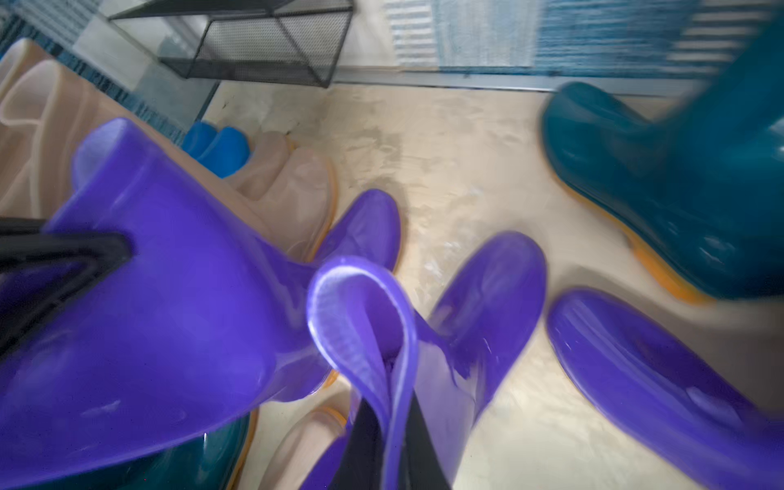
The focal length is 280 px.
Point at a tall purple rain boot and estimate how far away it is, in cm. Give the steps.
Pixel: (651, 386)
Edges: (635, 438), (699, 358)
Span in the image = sqrt((699 - 635)**2 + (438 - 358)**2) = 102 px
True span ~ 7.3 cm
Distance from the camera = focal length * true span / span in the image = 280 * 7.3 / 102 = 20.0 cm
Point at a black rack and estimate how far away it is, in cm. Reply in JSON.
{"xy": [246, 55], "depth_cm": 51.3}
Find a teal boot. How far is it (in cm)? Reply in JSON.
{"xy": [684, 176], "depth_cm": 19.6}
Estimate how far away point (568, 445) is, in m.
0.25
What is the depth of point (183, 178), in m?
0.16
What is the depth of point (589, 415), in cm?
24.8
